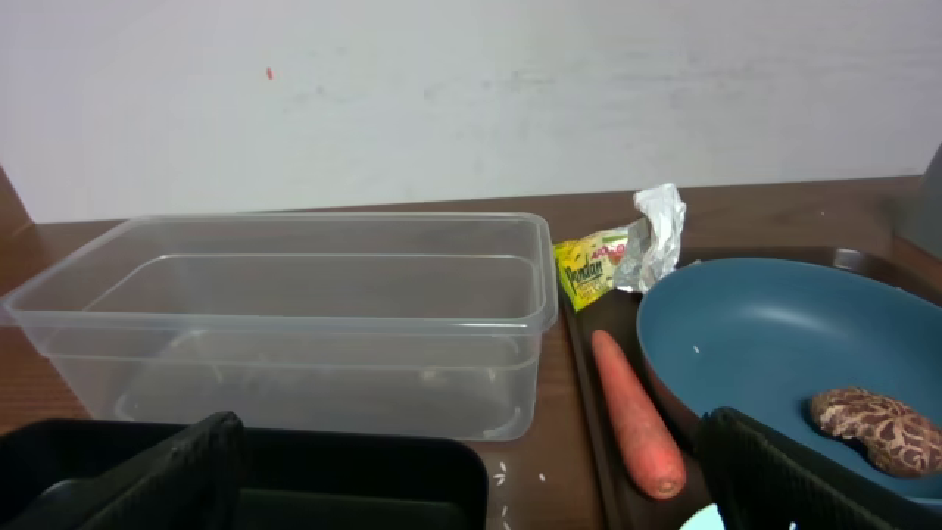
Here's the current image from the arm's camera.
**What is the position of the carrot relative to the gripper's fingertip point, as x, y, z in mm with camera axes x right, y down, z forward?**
(92, 64, 148)

